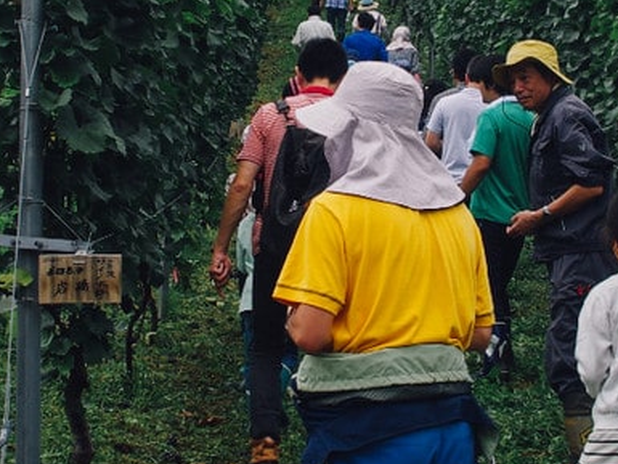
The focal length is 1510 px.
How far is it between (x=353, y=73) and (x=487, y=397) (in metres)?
4.28

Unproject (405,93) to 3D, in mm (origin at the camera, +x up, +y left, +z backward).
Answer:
(385, -267, -4204)

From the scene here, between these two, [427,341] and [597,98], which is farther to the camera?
[597,98]

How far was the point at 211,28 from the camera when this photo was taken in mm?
10936

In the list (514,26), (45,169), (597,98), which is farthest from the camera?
(514,26)

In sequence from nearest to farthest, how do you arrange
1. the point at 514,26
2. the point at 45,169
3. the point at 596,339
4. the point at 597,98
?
the point at 596,339 → the point at 45,169 → the point at 597,98 → the point at 514,26

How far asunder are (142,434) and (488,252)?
205 cm

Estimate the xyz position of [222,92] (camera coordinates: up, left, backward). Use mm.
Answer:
(1180, 721, -12920)

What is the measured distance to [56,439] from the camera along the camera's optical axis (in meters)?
7.44

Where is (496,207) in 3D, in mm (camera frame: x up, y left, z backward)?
(129, -1007, -8071)

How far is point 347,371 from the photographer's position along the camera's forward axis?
399 cm

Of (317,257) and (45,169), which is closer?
(317,257)

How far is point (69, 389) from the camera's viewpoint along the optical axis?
21.4 ft

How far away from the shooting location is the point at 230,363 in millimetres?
9216

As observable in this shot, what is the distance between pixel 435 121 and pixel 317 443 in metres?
5.41

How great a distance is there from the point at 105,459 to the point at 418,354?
11.3ft

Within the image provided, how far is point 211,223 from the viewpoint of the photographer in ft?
33.8

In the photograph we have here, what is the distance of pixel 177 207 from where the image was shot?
9.13 m

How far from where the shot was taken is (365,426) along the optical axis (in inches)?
157

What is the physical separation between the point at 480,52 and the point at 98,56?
11.6 m

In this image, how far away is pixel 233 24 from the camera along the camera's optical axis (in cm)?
1333

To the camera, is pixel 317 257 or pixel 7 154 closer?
pixel 317 257

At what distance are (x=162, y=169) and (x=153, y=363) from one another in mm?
1996
